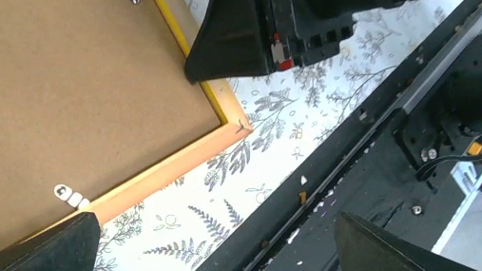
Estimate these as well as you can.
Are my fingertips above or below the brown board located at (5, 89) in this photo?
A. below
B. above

A

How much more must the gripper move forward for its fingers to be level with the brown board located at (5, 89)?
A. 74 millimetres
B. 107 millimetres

B

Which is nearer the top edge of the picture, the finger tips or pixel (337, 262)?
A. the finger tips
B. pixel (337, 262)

A

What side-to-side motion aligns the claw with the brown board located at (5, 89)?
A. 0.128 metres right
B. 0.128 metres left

B

